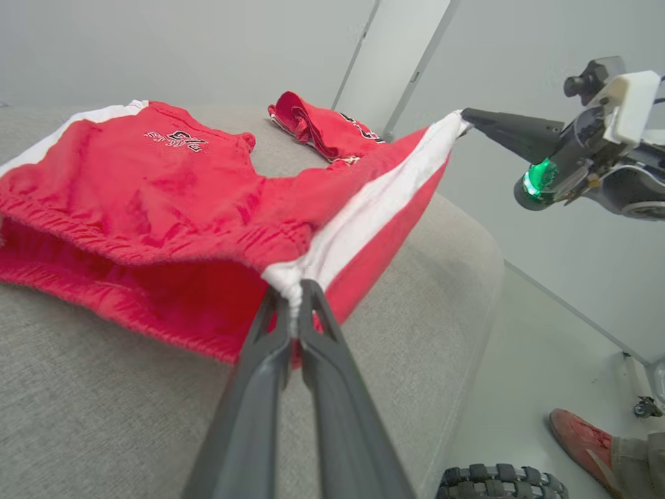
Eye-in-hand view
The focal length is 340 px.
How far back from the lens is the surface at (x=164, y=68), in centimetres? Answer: 71.6 centimetres.
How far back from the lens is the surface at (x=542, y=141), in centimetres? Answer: 30.9 centimetres.
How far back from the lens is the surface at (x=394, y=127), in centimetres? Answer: 140.7 centimetres.
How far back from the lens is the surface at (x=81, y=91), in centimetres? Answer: 60.9 centimetres.
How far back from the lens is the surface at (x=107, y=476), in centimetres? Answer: 12.6 centimetres.
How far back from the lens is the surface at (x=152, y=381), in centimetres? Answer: 16.0 centimetres.
